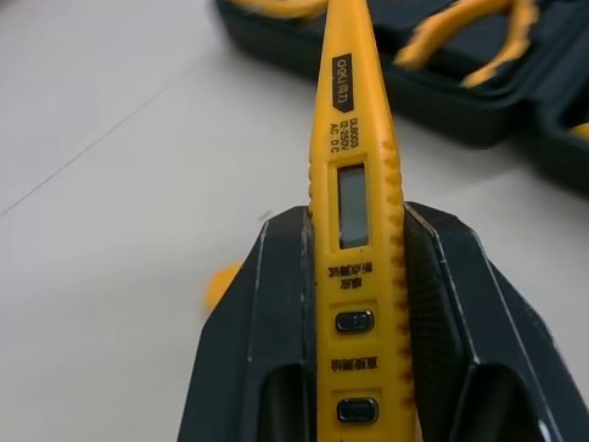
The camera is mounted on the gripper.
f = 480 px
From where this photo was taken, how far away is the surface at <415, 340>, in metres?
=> Roughly 0.070 meters.
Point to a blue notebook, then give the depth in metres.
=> I don't see any blue notebook in this image.
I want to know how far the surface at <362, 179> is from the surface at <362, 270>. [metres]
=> Around 0.018 meters, point to point.
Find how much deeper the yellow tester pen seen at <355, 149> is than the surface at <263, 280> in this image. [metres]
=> It's 0.023 meters farther away.
